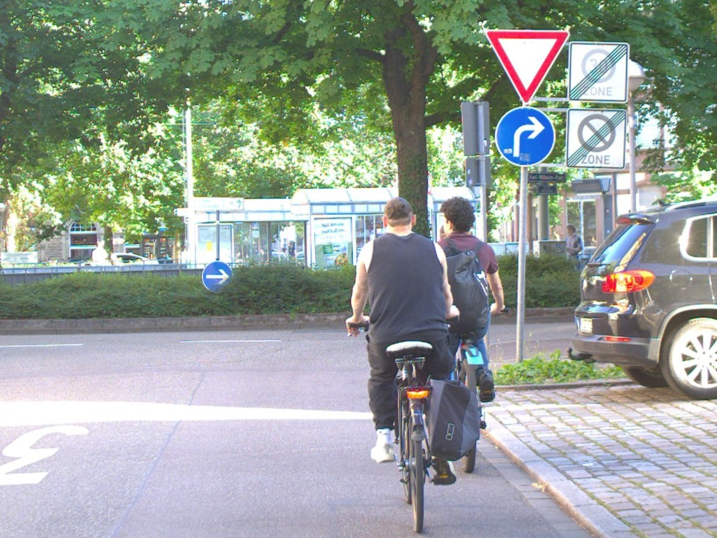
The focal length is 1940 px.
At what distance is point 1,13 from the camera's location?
35.9m

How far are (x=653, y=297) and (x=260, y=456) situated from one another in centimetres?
430

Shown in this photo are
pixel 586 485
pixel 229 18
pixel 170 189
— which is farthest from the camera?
pixel 170 189

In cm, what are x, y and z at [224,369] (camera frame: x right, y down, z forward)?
(-157, 117, 2256)

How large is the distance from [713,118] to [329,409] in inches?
909

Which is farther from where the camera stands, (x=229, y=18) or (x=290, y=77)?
(x=290, y=77)

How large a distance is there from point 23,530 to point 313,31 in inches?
1086

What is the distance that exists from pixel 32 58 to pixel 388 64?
23.6ft

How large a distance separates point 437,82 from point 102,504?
26866 mm

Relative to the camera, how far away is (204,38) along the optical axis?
3481 cm

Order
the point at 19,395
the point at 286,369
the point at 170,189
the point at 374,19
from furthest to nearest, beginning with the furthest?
the point at 170,189
the point at 374,19
the point at 286,369
the point at 19,395

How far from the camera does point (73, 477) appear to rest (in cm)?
1233

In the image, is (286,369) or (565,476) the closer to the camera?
(565,476)

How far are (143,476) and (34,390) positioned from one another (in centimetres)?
835

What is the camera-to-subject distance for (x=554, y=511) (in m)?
11.1

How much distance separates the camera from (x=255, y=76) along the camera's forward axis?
114 feet

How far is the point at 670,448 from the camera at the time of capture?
1318 cm

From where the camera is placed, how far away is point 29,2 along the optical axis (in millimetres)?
36844

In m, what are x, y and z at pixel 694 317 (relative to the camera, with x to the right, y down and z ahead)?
(2.82, 0.41, 16.38)

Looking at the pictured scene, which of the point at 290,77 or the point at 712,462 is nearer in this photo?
the point at 712,462

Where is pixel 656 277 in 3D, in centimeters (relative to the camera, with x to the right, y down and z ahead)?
(246, 7, 1611)

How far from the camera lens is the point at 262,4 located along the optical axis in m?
34.2

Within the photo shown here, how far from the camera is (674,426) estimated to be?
1456cm
